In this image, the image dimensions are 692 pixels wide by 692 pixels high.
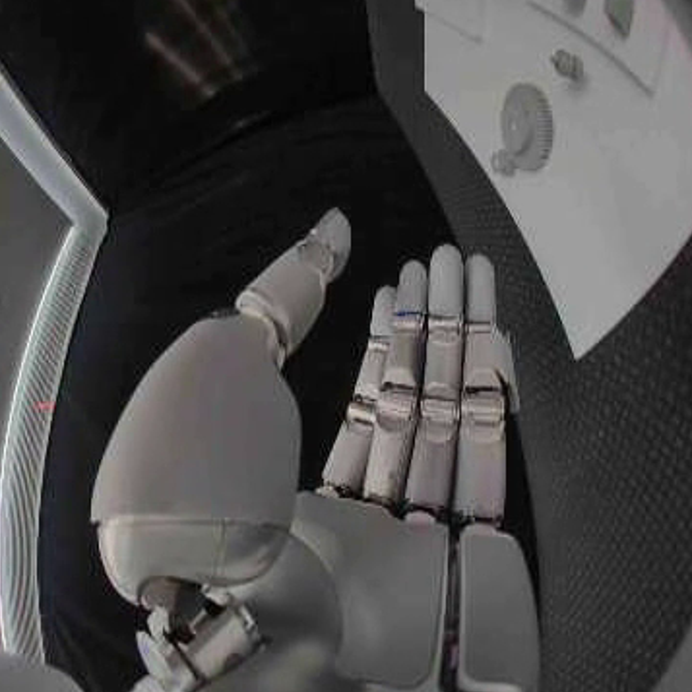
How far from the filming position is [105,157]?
36.79 inches

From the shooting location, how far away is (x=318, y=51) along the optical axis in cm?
92.2

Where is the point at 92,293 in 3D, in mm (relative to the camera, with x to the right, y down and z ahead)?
(-1439, -244, 1033)

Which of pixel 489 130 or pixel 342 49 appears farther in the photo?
pixel 342 49

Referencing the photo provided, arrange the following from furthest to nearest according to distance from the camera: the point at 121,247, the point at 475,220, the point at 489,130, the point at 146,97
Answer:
1. the point at 121,247
2. the point at 146,97
3. the point at 475,220
4. the point at 489,130

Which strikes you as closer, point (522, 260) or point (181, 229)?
point (522, 260)

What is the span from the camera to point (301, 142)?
1176 mm

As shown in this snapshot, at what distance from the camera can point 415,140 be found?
1.526ft

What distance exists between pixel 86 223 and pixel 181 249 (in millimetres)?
827

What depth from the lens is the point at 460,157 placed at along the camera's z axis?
31.1 cm

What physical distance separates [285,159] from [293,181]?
0.510 feet

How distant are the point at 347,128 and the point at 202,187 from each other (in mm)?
807

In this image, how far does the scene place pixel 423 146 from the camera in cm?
43.6

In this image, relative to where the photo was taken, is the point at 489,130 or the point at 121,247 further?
the point at 121,247

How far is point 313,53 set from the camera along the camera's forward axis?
0.924 m

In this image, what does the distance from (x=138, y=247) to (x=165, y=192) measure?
12.89 inches

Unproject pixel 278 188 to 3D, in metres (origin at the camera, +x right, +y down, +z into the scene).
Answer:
(-0.295, -0.574, 1.081)

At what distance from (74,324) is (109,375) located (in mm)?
488

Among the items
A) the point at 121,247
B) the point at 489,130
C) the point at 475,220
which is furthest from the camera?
the point at 121,247

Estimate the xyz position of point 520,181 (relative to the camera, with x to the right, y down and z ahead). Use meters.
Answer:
(0.168, -0.122, 0.203)

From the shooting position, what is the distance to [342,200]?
3.332 ft

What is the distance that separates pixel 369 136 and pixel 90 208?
5.623 feet

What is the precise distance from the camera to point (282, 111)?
3.849 feet
